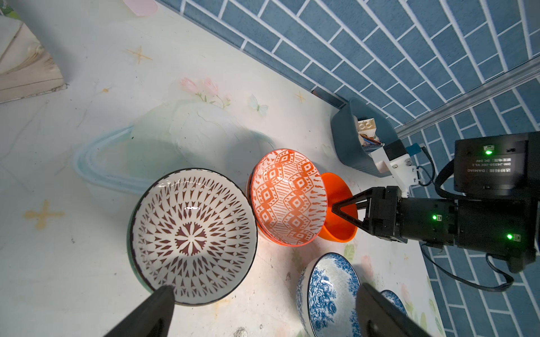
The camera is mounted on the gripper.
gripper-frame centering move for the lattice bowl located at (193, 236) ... left: 8 centimetres, then down: 6 centimetres
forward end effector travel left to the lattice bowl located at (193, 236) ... 10 centimetres
